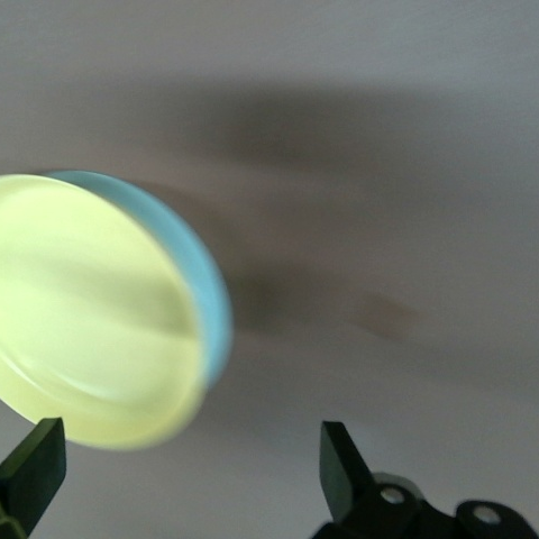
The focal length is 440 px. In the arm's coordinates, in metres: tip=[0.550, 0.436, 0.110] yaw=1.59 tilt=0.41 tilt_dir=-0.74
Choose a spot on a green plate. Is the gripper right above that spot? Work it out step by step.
Green plate: at (209, 285)
Going straight down, the gripper lands at: (258, 299)
Gap right in the image ~ -0.026 m
Gap up in the image ~ 0.012 m
Image right, in the arm's axes = (cos(yaw), sin(yaw)) = (cos(1.59), sin(1.59)) = (-0.019, 1.000)
Image up, in the arm's axes = (-sin(yaw), cos(yaw)) = (-1.000, -0.019)
Move = gap right * image right + gap up * image up = -0.026 * (-0.019, 1.000) + 0.012 * (-1.000, -0.019) = (-0.012, -0.026) m
Target = tip + move = (0.550, 0.436) + (-0.012, -0.026) = (0.538, 0.410) m
Distance to move = sqrt((-0.012)**2 + (-0.026)**2) = 0.029 m
Lined up (within 0.02 m)? 0.029 >= 0.02, so no
